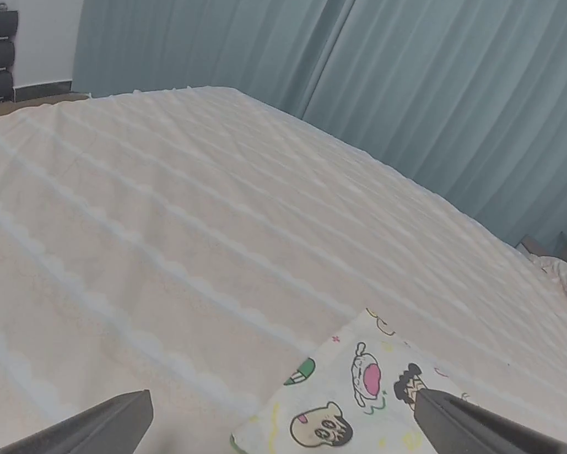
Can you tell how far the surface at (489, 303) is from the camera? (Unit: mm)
Roughly 472 mm.
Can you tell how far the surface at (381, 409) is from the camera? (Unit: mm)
Roughly 209 mm.
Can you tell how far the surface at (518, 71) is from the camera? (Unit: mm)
Roughly 967 mm.
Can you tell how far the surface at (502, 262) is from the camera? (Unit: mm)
Roughly 717 mm.
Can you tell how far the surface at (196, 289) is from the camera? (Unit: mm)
Roughly 248 mm.
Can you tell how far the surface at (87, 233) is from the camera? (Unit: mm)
Roughly 245 mm.
